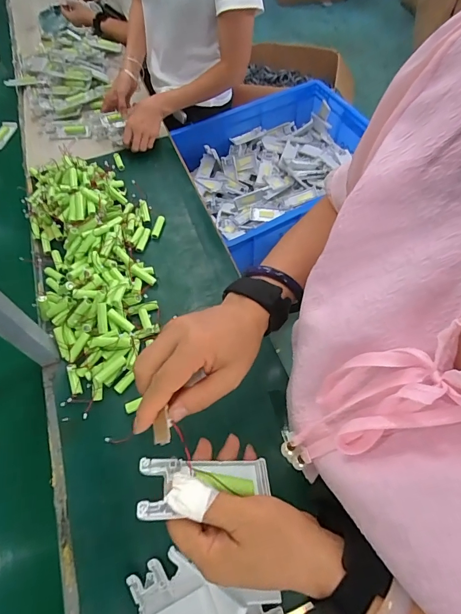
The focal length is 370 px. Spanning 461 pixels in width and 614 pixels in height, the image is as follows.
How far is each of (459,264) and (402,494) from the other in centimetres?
13.3

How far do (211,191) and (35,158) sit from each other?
43.2 centimetres

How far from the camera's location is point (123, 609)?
0.467 meters

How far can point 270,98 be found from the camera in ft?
3.159

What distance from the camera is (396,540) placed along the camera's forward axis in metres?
0.227

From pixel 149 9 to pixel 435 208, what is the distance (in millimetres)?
891

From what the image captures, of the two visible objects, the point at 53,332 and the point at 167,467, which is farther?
the point at 53,332

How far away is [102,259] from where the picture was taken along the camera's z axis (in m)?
0.675

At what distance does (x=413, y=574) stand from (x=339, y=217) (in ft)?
0.697

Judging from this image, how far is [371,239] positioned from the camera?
24.7 centimetres

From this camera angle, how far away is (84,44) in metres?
1.032

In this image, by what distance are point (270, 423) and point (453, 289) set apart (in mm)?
390

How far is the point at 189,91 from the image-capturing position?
2.590ft

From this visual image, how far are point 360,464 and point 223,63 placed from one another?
80.7cm

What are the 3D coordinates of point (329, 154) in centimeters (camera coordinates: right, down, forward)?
(27.4, -42.1, 97.9)

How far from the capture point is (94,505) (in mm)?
525

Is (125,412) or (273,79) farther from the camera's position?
(273,79)

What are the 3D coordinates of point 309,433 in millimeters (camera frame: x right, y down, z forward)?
(60, 92, 290)

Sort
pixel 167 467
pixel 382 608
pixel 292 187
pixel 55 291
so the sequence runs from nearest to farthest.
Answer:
pixel 382 608 → pixel 167 467 → pixel 55 291 → pixel 292 187

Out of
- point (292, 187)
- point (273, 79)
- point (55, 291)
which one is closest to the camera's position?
point (55, 291)

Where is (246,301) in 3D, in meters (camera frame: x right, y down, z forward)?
(0.016, -0.007, 0.350)

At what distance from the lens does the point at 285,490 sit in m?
0.520

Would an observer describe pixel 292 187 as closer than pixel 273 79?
Yes
